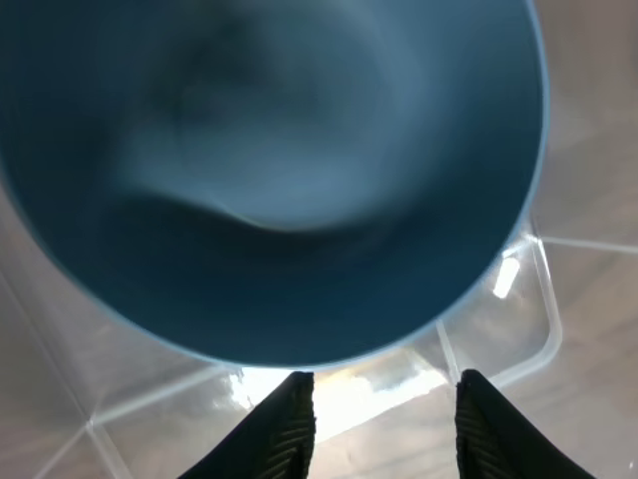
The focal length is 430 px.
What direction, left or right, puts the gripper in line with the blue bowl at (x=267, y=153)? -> left
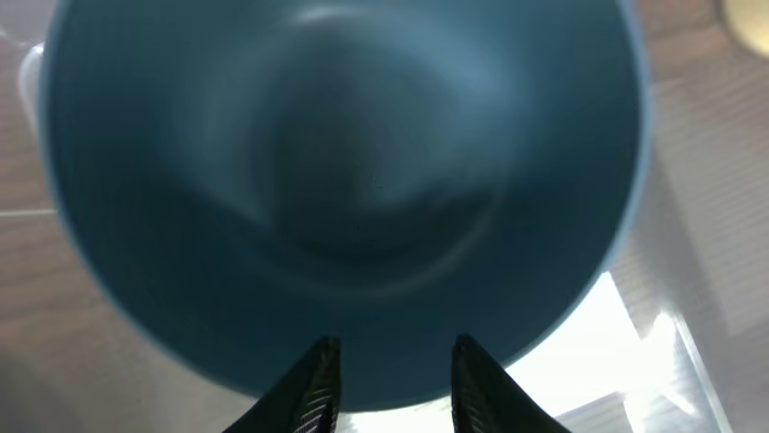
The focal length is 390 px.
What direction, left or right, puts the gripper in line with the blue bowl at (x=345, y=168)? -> left
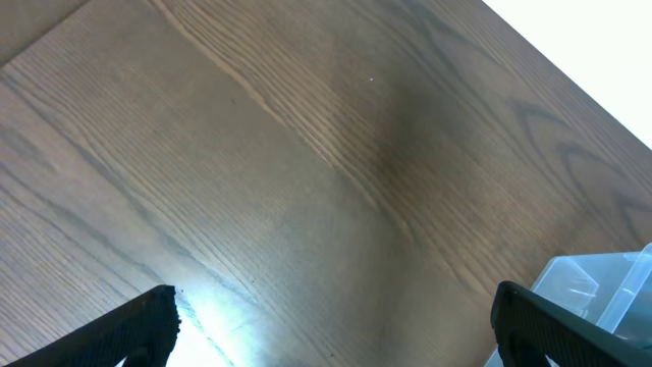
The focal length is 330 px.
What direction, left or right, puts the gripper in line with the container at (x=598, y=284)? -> right
